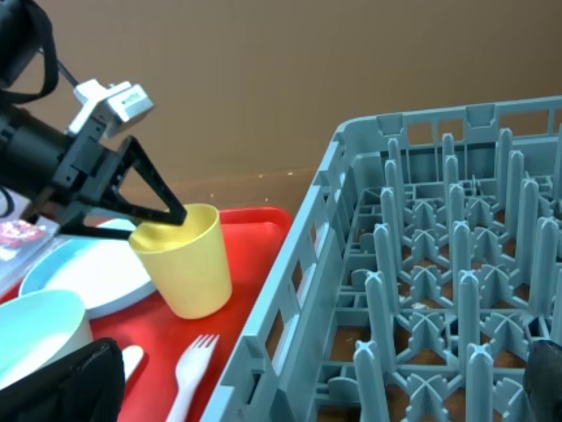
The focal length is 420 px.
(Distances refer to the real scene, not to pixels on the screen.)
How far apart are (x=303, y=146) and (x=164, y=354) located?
36.3cm

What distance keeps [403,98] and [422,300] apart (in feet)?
1.045

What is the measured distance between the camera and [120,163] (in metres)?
0.324

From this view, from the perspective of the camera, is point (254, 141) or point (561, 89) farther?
point (254, 141)

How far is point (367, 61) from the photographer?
1.779ft

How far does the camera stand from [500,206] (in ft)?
1.344

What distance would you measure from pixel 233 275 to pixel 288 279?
0.188 m

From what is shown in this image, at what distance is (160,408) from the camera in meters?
0.314

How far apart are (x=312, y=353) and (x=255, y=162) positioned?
42.0cm

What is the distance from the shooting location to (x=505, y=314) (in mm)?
297

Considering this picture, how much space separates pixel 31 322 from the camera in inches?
15.76

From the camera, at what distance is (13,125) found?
301 mm

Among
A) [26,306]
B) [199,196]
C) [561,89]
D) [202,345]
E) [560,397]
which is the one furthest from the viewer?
[199,196]

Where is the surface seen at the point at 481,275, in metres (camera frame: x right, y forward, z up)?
(0.161, 0.322, -0.051)

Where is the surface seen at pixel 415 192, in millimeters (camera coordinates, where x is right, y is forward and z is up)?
(147, 446, 20)

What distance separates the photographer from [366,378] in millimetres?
209

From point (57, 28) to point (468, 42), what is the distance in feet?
1.840

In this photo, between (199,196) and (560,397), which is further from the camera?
(199,196)

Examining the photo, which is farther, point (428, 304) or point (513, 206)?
point (513, 206)

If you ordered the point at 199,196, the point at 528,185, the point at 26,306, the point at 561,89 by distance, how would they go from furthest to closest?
the point at 199,196 > the point at 561,89 > the point at 26,306 > the point at 528,185

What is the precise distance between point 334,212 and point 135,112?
189mm

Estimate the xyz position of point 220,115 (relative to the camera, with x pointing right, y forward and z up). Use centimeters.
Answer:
(-8.6, 63.0, 14.0)

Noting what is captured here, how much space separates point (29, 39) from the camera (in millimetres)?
323
